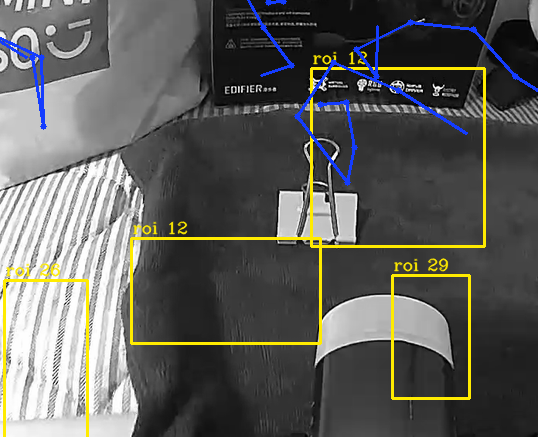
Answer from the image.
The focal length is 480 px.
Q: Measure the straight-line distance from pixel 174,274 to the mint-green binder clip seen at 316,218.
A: 8.2 centimeters.
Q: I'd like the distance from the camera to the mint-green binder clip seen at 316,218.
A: 24.7 centimeters.
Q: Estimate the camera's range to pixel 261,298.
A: 22.3 centimeters.
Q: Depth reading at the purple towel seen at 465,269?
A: 23.5 centimeters.
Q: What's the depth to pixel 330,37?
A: 33.6 centimeters.
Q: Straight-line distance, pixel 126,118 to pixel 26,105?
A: 7.3 centimeters.
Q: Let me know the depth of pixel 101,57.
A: 25.7 centimeters.
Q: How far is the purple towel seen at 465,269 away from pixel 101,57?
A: 23.9 centimeters.
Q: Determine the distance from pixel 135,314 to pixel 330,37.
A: 25.0 centimeters.
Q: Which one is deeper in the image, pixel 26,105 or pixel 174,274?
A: Pixel 26,105.
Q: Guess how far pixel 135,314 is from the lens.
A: 18.1 centimeters.
